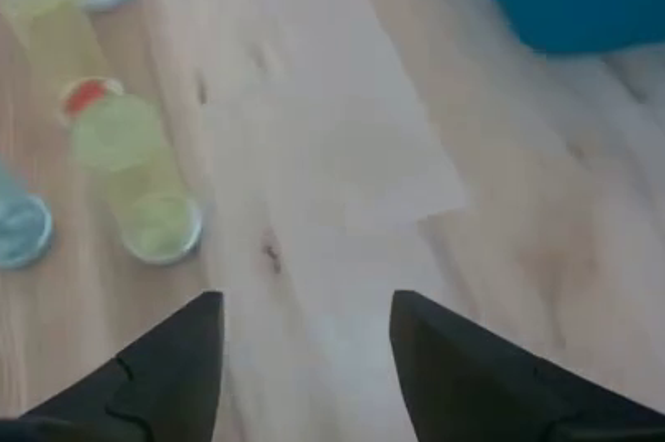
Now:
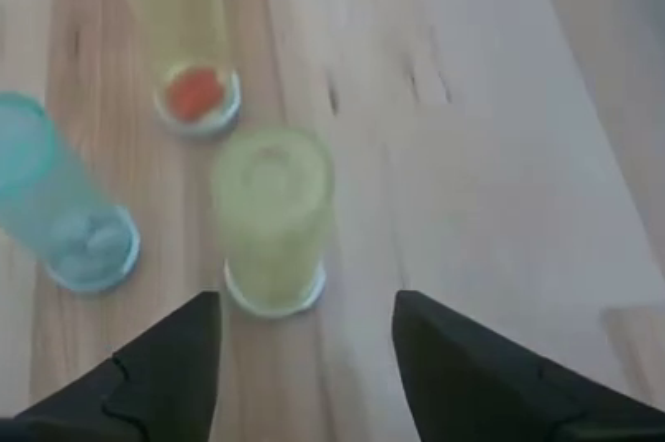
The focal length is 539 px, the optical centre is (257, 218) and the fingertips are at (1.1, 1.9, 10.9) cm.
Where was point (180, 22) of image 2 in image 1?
[61, 44]
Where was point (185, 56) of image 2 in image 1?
[73, 73]
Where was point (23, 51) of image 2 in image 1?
out of view
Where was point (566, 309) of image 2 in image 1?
[392, 224]
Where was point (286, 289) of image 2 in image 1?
[171, 240]
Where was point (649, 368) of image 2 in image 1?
[458, 258]
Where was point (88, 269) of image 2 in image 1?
[12, 247]
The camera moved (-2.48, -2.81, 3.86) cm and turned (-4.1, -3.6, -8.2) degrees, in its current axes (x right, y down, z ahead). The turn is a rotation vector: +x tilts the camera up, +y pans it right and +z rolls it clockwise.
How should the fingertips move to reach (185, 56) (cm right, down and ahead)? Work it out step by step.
Same point in image 1: (73, 73)
Lens distortion: small
With the camera's turn undone = (73, 73) rotated by (4.1, 3.6, 8.2) degrees = (131, 11)
Shift in x = 131 - 185 = -54 px
Pixels from centre = 131 - 257 = -126 px
Depth = (focal length * move right - pixels from centre * move ahead) / shift = (539 * (-2.48) - (-126) * 3.86) / (-54) = (-1336.72 - (-486.36)) / (-54) = -850.36 / (-54) = 15.7 cm
Right of the camera = (x - centre x) * depth / focal length = (185 - 257) * 15.7 / 539 = -2.1 cm
Down from the camera = (y - centre y) * depth / focal length = (56 - 218) * 15.7 / 539 = -4.7 cm
Offset = (right, down, depth) - fingertips = (-2.1, -4.7, 15.7) - (1.1, 1.9, 10.9) = (-3.2, -6.6, 4.8) cm
Between the fingers? no
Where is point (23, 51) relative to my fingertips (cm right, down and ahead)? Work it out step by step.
Same point in image 1: out of view, so can't triangulate
Estimated depth ≈ 18.4 cm
Right of the camera = (x - centre x) * depth / focal length = (23 - 257) * 18.4 / 539 = -8.0 cm
Down from the camera = (y - centre y) * depth / focal length = (51 - 218) * 18.4 / 539 = -5.7 cm
Offset = (right, down, depth) - fingertips = (-8.0, -5.7, 18.4) - (1.1, 1.9, 10.9) = (-9.1, -7.6, 7.5) cm
Between the fingers? no
